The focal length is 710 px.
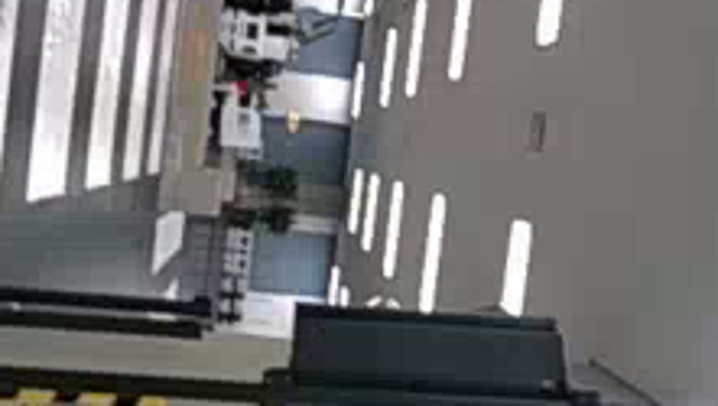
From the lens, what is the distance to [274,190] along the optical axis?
377.14 inches

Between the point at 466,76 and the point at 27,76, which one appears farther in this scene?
the point at 466,76

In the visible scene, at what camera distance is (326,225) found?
9.84 m

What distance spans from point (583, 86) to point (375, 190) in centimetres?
513.4

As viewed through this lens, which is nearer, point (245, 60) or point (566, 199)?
point (566, 199)

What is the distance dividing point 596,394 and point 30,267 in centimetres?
245.6

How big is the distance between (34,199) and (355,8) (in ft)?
24.07

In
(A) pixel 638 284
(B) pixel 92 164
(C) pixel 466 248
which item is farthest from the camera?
(C) pixel 466 248

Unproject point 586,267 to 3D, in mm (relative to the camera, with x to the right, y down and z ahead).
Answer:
(1136, 324, 3466)

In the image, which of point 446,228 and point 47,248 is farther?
point 446,228

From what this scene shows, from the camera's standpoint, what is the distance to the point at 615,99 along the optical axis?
3.34 meters

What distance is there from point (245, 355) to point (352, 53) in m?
7.93

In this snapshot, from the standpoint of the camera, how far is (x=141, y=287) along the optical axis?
5544mm

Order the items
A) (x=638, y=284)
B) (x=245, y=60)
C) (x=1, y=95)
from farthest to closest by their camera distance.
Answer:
(x=245, y=60) > (x=638, y=284) > (x=1, y=95)

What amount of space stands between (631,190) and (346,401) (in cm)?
198.2

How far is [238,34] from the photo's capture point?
25.563ft

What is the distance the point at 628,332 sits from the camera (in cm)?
301.8

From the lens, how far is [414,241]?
6.89 meters

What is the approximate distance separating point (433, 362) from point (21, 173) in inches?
79.02

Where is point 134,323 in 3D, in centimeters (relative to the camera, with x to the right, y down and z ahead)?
(-72.8, 39.2, 233.9)

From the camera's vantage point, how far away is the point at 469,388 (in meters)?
1.74

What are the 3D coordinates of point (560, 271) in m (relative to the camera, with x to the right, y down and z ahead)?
(1.085, 0.367, 3.747)

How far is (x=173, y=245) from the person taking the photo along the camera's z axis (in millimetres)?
6746
